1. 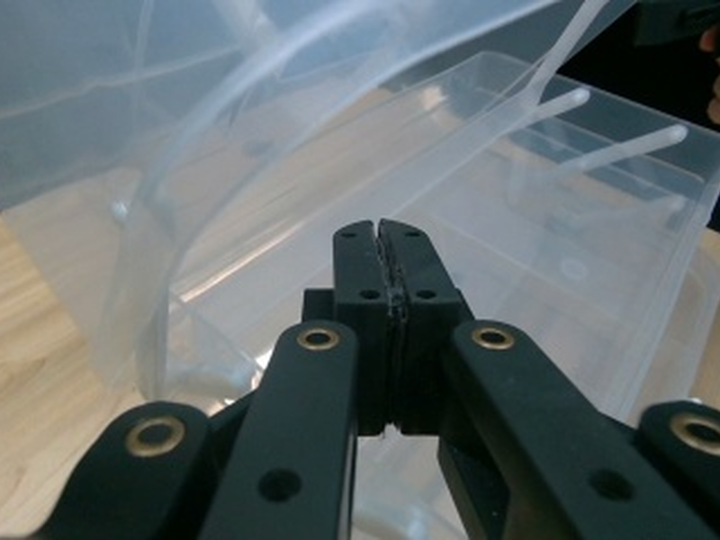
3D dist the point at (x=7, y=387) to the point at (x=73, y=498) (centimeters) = 32.9
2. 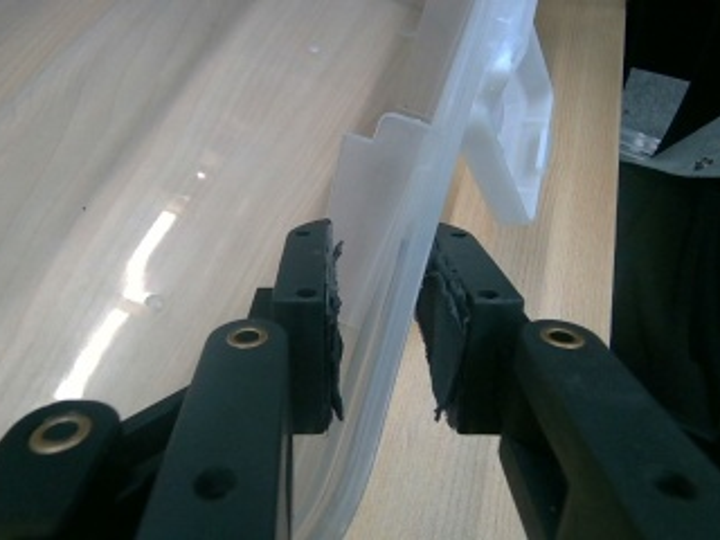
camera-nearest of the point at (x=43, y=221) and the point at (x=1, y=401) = point at (x=1, y=401)
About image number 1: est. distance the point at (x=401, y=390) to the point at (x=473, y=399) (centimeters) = 2.3
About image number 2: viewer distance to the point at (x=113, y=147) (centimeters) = 20.7
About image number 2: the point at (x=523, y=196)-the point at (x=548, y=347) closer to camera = point at (x=548, y=347)
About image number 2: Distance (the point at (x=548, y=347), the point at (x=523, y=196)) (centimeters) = 10.0
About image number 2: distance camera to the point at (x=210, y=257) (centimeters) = 18.9
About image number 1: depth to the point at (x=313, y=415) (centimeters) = 6.1
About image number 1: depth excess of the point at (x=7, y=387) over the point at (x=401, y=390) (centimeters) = 21.4
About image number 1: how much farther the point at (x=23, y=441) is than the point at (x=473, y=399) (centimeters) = 21.2
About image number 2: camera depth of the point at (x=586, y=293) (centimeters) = 21.2
